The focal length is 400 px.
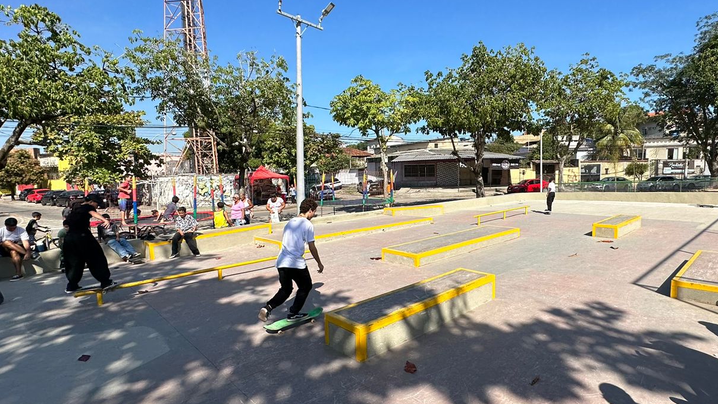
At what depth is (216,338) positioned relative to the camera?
5147mm

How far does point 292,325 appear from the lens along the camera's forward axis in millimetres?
5186

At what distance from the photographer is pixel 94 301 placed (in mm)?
6999

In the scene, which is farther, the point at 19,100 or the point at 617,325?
the point at 19,100

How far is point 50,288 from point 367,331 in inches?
266

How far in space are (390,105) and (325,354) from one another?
19.6 m

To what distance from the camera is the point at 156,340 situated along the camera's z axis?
522cm

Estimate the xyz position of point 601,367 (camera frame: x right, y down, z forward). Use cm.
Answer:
(244, 166, 378)

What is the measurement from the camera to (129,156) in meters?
24.0

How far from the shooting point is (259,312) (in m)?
5.68

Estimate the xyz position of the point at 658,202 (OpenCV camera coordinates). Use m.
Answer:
(17.23, 0.03, 21.38)

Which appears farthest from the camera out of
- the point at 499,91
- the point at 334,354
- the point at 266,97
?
the point at 266,97

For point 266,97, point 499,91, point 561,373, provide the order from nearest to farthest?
point 561,373 < point 499,91 < point 266,97

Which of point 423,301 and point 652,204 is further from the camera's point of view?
point 652,204

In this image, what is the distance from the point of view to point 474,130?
20027 millimetres

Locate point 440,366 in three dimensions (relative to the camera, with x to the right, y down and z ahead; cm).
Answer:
(85, 170, 406)

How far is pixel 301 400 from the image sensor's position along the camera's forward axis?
144 inches

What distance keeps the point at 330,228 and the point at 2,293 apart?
8.31 metres

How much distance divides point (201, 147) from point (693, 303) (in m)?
30.5

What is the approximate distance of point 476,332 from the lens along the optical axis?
16.0ft

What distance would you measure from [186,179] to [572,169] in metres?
37.8

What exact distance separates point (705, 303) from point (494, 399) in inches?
166

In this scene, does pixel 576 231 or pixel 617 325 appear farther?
pixel 576 231
